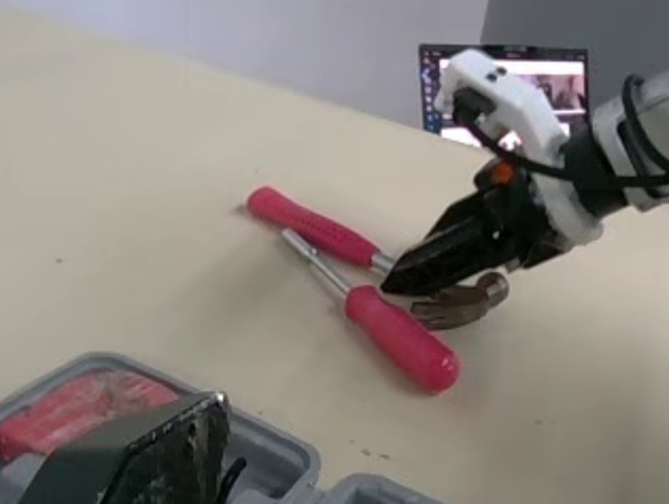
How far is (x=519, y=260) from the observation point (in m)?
0.43

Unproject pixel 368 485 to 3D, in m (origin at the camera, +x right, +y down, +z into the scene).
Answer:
(0.013, 0.086, 0.301)

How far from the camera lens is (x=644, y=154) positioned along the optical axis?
37.7cm

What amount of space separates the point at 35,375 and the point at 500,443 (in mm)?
203

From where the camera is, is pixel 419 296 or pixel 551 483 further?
pixel 419 296

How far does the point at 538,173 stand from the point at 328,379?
14.1 cm

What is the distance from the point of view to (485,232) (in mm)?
422

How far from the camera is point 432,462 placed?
345 millimetres

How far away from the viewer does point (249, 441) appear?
32.0 centimetres

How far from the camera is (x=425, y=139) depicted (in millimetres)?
715

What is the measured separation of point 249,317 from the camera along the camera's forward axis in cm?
43.2

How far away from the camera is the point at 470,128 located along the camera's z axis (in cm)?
42.4

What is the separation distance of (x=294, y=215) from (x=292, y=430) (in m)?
0.19

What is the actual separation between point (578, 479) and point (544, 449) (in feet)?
0.07

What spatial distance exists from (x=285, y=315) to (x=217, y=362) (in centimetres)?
5.6

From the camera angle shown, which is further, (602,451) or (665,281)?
(665,281)

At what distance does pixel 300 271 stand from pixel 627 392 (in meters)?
0.19

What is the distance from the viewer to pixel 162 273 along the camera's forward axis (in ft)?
1.52

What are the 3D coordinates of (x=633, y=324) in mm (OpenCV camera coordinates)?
(175, 42, 470)

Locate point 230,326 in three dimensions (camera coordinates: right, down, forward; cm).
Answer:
(-5.1, 3.8, 42.4)

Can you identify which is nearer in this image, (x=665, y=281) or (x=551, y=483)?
(x=551, y=483)
